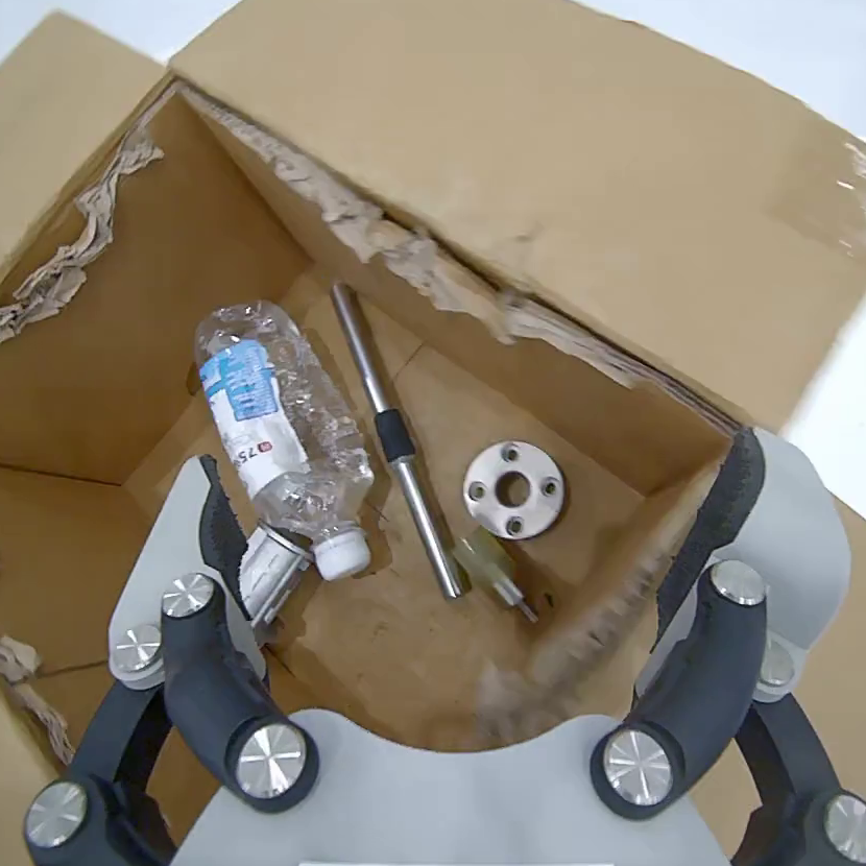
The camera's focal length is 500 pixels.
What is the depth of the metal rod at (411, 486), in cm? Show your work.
Real size ≈ 21.8 cm
Edges: (337, 284), (453, 598)
Size in pixels = √((453 - 337)² + (598 - 284)²) = 335 px
Distance from the camera = focal length · real size / size in pixels = 500 · 21.8 / 335 = 32.5 cm
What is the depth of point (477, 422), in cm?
31.8
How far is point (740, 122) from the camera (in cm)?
17.4
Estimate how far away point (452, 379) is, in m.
0.33
